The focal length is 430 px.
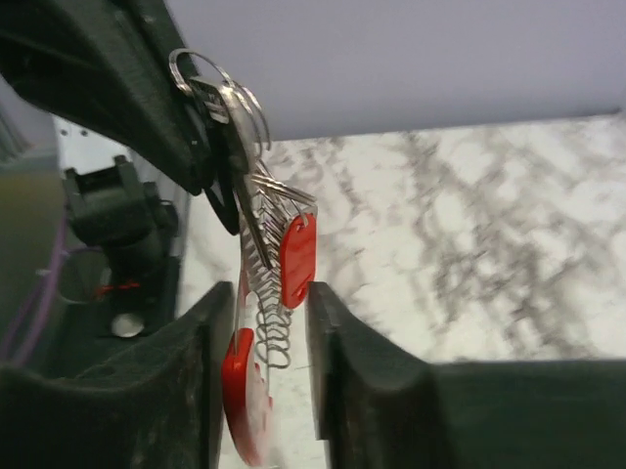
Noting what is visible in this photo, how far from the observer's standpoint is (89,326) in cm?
44.4

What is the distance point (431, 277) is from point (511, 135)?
34.1 cm

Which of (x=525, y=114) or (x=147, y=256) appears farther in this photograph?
(x=525, y=114)

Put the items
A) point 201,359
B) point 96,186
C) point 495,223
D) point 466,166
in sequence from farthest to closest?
point 466,166 > point 495,223 > point 96,186 > point 201,359

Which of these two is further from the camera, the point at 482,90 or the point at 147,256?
the point at 482,90

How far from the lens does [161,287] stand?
47.4 centimetres

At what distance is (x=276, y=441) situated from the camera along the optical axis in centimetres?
37.0

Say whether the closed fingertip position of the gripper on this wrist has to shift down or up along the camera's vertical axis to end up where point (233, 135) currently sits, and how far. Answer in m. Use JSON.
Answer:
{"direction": "up", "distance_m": 0.044}

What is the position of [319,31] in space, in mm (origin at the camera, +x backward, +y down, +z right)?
(-617, -295, 8)

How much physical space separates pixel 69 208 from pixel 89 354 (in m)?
0.152

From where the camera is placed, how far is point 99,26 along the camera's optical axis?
91 millimetres

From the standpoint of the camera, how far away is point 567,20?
0.655 meters

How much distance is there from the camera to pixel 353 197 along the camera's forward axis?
0.592 metres

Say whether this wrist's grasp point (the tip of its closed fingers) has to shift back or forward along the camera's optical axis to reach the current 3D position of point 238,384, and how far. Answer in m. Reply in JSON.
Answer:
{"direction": "back", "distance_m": 0.041}

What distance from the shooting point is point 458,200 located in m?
0.588

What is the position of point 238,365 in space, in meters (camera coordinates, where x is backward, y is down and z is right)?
(-0.108, 0.034, -0.019)

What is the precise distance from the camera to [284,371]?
1.361 feet

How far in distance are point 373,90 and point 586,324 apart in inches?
17.71

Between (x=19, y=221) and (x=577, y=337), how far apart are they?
0.690 meters

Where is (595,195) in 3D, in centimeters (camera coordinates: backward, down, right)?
(-59.5, -5.3, 38.5)

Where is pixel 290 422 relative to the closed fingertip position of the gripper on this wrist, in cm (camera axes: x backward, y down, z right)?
(-23.3, 15.1, -0.6)

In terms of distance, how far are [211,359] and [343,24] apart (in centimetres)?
61.3

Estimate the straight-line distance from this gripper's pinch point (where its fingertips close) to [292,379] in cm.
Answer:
28.8

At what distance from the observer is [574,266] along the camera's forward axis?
510 mm

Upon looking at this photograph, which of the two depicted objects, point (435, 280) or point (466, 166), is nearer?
point (435, 280)

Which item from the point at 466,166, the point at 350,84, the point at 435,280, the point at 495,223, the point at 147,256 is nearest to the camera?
the point at 147,256

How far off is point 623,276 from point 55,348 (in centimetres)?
63.4
